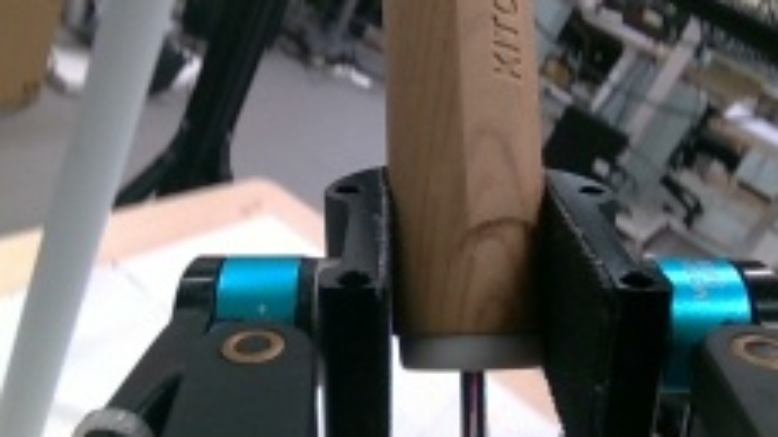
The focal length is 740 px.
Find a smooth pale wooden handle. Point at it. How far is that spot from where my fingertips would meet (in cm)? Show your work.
Where the fingertips would meet: pixel (455, 251), depth ≈ 11.4 cm
Smooth pale wooden handle: pixel (465, 120), depth ≈ 8.6 cm
Forward = object depth - fingertip depth = 8.6 - 11.4 = -2.8 cm
Right of the fingertips ≈ -0.1 cm
Down from the fingertips ≈ -1.7 cm
Total distance = sqrt(forward^2 + right^2 + down^2) = sqrt((-2.8)^2 + (-0.1)^2 + (-1.7)^2) = 3.3 cm
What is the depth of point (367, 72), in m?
3.50
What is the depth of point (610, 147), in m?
3.06
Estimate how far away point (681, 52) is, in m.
3.27
